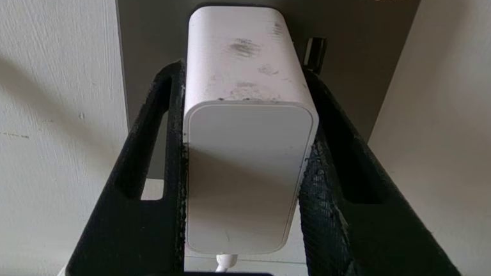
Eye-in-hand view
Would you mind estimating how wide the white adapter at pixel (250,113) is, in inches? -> Approx. 1.2 inches
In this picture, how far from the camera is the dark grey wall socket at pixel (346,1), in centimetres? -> Approx. 11.9 centimetres
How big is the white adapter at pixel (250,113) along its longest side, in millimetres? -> Approx. 71 millimetres
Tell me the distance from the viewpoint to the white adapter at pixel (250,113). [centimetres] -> Approx. 9.1 centimetres
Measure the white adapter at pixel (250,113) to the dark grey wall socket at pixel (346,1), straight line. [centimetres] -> Approx. 5.2 centimetres
